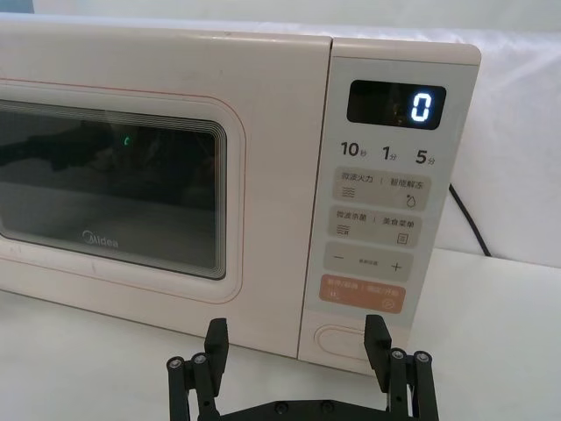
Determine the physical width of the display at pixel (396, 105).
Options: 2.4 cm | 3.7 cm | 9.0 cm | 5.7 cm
2.4 cm
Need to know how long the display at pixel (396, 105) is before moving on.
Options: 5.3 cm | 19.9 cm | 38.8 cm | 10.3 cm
5.3 cm
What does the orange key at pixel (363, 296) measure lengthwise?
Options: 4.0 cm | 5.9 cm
5.9 cm
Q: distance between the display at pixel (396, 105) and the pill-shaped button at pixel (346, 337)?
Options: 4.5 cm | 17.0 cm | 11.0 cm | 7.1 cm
17.0 cm
